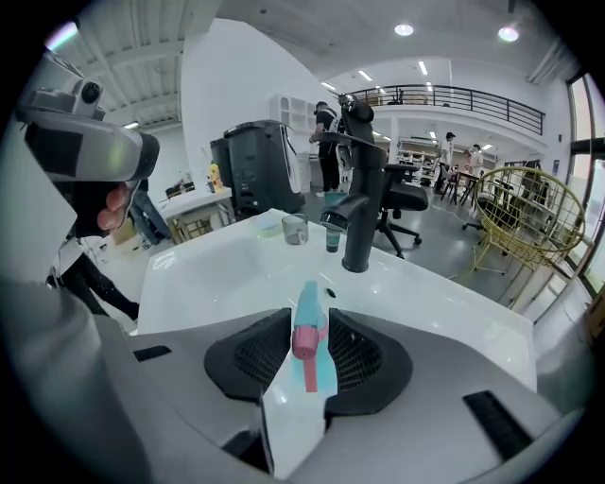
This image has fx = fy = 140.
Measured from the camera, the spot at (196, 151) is 1.062 m away.
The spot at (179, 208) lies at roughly 0.680 m from the camera.
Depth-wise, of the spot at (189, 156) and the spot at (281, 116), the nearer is the spot at (189, 156).
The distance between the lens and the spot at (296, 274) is 0.233 m.
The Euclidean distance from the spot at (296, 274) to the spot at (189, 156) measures 1.724 m.
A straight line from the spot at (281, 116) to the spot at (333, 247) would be 2.853 m long.
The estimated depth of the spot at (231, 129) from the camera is 1.024 m.
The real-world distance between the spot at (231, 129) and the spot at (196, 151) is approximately 0.424 m.
